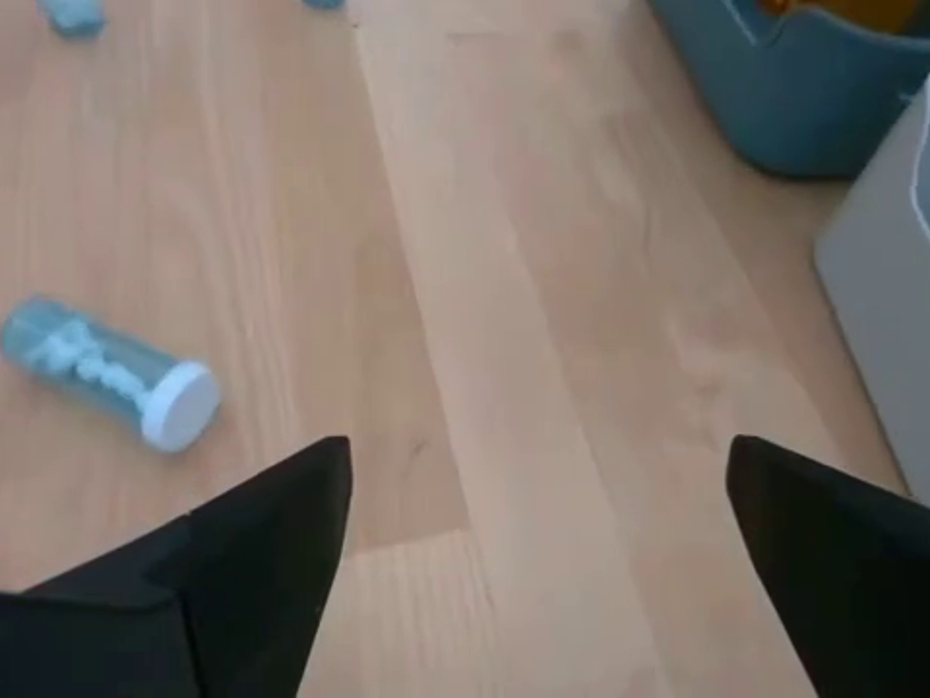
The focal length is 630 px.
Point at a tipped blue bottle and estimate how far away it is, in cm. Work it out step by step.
Location: (109, 373)
Endpoints: (7, 320), (210, 421)
Apparent span = √((210 - 7)² + (421 - 320)²) = 227 px
Physical span ≈ 6.6 cm
Depth = focal length × physical span / apparent span = 630 × 6.6 / 227 = 18.3 cm
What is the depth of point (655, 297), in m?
0.253
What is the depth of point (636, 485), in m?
0.210
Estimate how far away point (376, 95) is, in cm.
29.0
